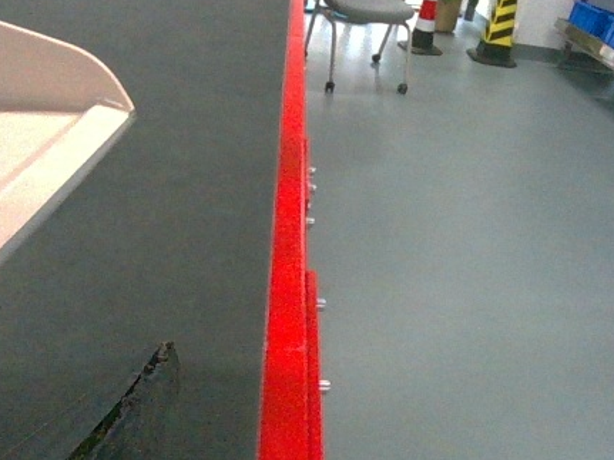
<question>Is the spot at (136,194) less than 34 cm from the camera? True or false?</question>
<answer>False.</answer>
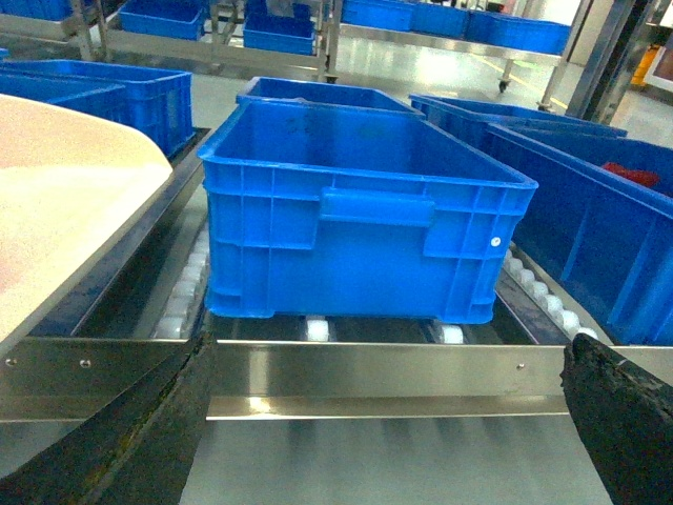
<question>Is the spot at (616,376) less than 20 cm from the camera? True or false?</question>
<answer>True.</answer>
